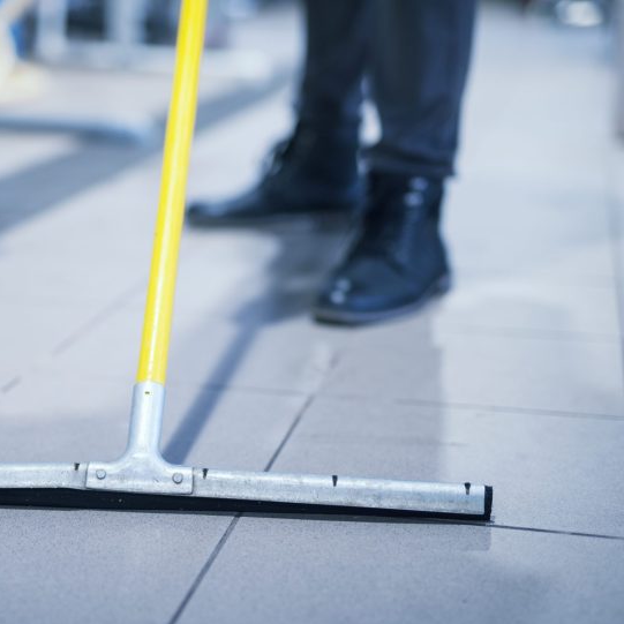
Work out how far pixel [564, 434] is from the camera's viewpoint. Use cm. Around 213.4 centimeters.
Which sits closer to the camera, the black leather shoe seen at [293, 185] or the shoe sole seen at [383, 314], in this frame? The shoe sole.
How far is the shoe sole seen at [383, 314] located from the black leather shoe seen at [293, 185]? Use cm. Around 61.1 centimeters.
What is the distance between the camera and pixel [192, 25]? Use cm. Around 212.0 centimeters.
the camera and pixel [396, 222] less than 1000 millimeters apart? Nope.
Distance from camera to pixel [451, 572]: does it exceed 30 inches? Yep.
